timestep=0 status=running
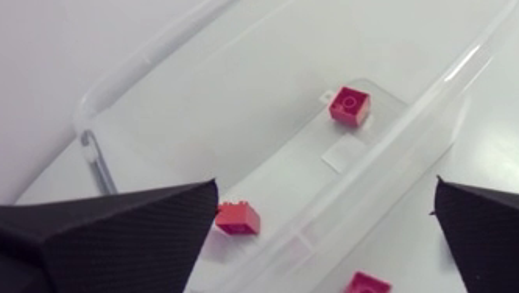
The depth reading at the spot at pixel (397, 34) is 31.0cm.
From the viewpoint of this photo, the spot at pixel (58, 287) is 4.9cm away.
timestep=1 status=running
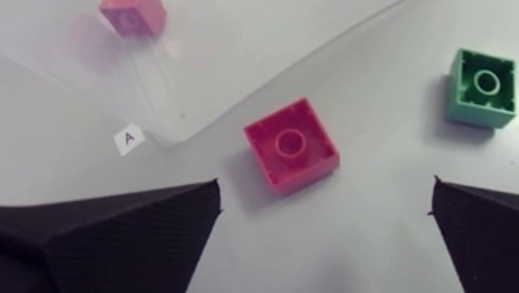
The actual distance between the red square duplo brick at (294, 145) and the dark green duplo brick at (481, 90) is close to 9.1cm.
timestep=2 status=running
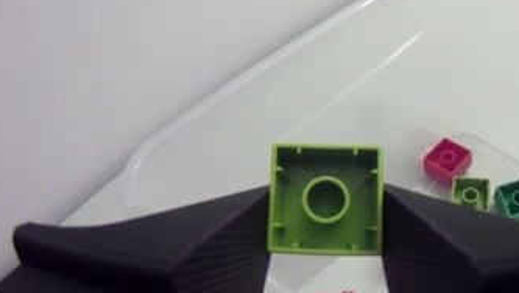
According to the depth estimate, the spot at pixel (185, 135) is 43.7cm from the camera.
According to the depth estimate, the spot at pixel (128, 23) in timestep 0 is 47.6cm from the camera.
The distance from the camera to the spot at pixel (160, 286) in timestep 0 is 7.9cm.
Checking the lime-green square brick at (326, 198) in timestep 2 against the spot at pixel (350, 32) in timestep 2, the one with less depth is the lime-green square brick at (326, 198) in timestep 2.
